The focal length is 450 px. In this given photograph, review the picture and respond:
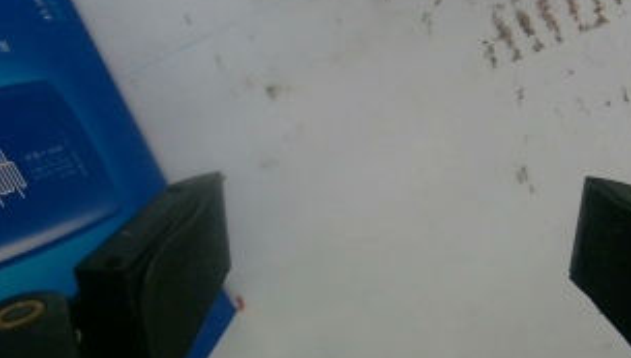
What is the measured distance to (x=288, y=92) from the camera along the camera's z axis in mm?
245

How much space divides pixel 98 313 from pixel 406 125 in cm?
19.6

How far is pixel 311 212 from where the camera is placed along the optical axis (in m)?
0.263

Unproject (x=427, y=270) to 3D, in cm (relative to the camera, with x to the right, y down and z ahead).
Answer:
(6.7, 5.4, 26.3)

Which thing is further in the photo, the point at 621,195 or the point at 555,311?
the point at 555,311

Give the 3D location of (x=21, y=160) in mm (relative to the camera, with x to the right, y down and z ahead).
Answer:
(-113, -7, 183)

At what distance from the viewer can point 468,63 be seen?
0.741 feet

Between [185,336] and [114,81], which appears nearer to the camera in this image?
[185,336]

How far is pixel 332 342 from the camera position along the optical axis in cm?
28.7

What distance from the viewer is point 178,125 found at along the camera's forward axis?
0.260 meters

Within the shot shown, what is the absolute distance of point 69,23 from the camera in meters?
0.238

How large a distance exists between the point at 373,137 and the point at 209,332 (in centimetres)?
14.1

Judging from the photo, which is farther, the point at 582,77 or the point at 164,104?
the point at 164,104

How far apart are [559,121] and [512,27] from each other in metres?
0.056

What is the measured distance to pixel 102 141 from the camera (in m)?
0.230

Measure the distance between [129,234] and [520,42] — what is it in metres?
0.211

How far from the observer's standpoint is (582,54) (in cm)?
21.6
